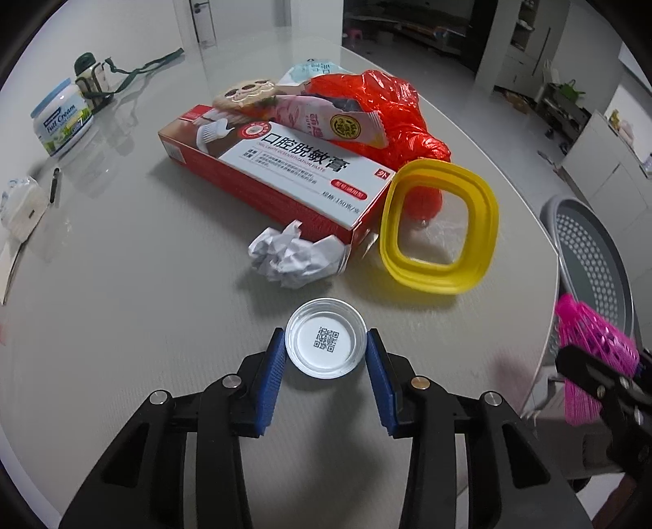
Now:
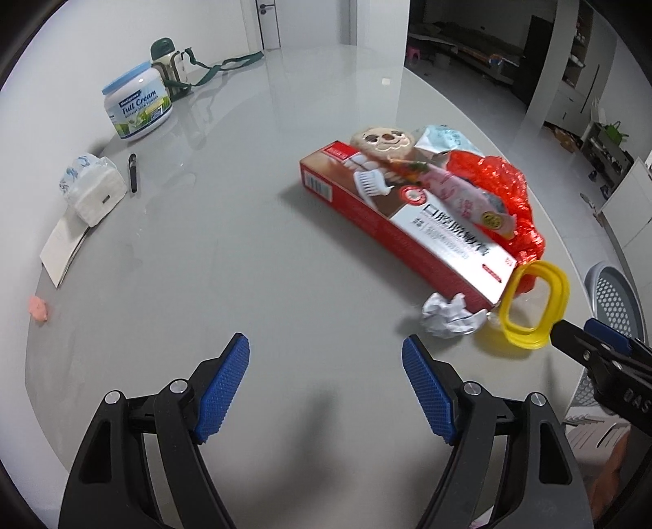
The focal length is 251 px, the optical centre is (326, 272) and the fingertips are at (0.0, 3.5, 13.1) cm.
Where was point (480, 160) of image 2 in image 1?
[343, 76]
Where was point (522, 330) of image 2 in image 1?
[430, 268]
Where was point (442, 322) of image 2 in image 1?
[271, 262]
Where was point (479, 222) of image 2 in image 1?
[332, 136]
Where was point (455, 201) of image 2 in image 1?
[303, 121]
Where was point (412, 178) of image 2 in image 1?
[265, 117]
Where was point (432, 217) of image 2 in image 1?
[271, 144]
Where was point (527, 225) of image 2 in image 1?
[412, 129]
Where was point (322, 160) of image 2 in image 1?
[176, 125]
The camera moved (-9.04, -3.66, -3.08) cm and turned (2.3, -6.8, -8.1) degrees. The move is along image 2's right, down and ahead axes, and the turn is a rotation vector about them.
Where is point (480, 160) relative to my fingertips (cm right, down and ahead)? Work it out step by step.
Same point in image 1: (343, 76)
Lens distortion: too large to triangulate
Depth by eye ≈ 18.2 cm
Right of the camera ≈ 14.2 cm
Down from the camera ≈ -10.3 cm
Offset = (right, down, depth) - fingertips = (14.2, -10.3, 18.2) - (0.0, 3.5, 13.1) = (14.2, -13.8, 5.1) cm
Between the fingers? no
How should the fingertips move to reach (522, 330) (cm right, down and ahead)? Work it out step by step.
Same point in image 1: (430, 268)
Lens distortion: too large to triangulate
Depth by eye ≈ 16.0 cm
Right of the camera ≈ 16.7 cm
Down from the camera ≈ 4.9 cm
Offset = (right, down, depth) - fingertips = (16.7, 4.9, 16.0) - (0.0, 3.5, 13.1) = (16.7, 1.4, 2.9) cm
Between the fingers? no
